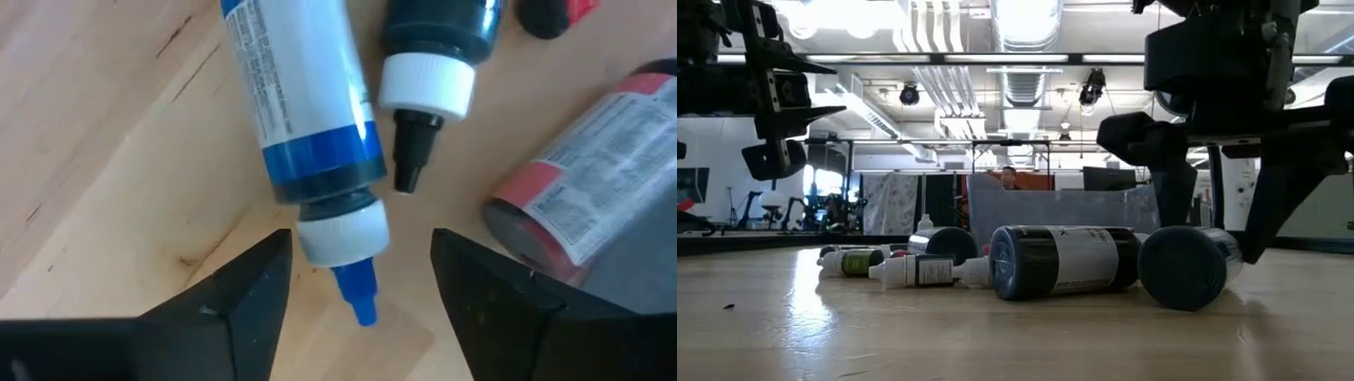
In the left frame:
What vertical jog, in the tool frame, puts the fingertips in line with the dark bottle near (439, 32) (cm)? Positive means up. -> 6.3
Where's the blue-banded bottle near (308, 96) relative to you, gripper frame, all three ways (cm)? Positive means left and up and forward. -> [1.8, 4.7, -0.8]
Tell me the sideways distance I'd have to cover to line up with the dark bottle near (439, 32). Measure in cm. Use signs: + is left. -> -1.8
